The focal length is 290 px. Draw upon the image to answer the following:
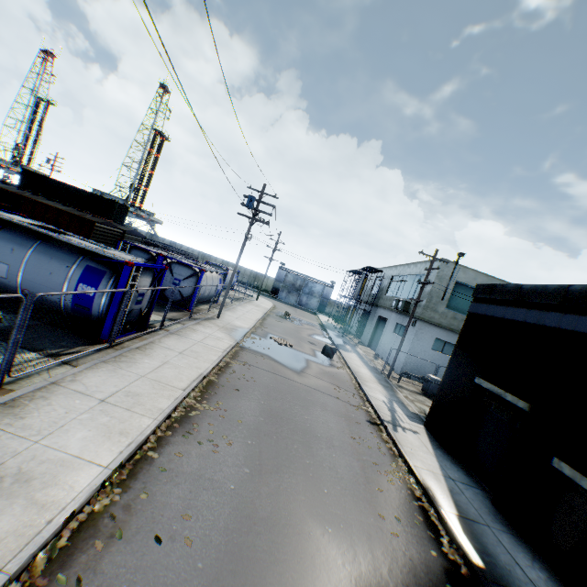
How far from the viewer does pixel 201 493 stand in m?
5.80

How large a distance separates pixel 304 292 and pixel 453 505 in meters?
50.5

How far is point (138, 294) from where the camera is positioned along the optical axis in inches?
453

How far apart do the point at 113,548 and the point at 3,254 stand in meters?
10.9

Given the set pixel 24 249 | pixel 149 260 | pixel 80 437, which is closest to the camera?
pixel 80 437

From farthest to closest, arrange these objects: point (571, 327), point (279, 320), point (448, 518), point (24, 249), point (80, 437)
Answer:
point (279, 320)
point (24, 249)
point (448, 518)
point (571, 327)
point (80, 437)

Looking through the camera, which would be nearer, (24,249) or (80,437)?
(80,437)

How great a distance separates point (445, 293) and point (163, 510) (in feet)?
76.2

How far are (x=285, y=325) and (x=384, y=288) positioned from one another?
13.3 m

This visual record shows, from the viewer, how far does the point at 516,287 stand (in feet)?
36.6

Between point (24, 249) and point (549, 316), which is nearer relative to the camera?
point (549, 316)

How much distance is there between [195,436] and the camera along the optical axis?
7492 millimetres

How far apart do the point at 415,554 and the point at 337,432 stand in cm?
444

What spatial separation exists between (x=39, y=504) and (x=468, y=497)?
10.6 m

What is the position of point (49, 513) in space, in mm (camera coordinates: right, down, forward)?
(-3549, 3190, 4262)

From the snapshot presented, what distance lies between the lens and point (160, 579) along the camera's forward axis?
163 inches

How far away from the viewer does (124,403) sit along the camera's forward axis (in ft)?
24.4

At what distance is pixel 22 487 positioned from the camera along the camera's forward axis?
4.48 m

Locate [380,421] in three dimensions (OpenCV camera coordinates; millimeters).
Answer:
(3802, 5613, 12875)

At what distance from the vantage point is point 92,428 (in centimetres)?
618

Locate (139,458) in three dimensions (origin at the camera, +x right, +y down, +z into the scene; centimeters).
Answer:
(-321, 344, 613)

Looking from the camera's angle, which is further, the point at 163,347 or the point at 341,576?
the point at 163,347

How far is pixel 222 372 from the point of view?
12.1 metres
